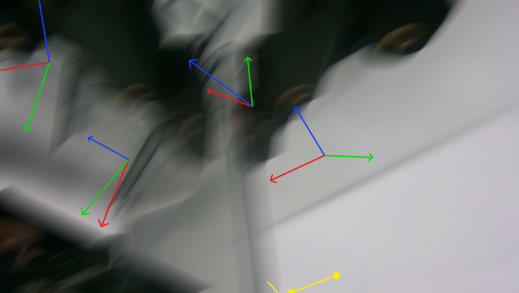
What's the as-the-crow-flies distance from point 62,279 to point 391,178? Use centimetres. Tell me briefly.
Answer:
About 23cm apart.
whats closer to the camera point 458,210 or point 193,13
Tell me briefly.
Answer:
I'd say point 193,13.
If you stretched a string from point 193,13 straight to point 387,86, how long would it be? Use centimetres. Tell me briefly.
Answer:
Looks like 10cm.
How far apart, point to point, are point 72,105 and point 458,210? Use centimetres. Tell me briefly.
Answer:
roughly 28cm
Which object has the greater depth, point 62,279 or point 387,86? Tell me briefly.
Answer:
Point 62,279 is further away.
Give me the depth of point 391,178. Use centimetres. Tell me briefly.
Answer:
The depth is 19cm.
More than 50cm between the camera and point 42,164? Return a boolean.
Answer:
False
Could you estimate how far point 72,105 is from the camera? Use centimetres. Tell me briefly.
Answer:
Close to 20cm.
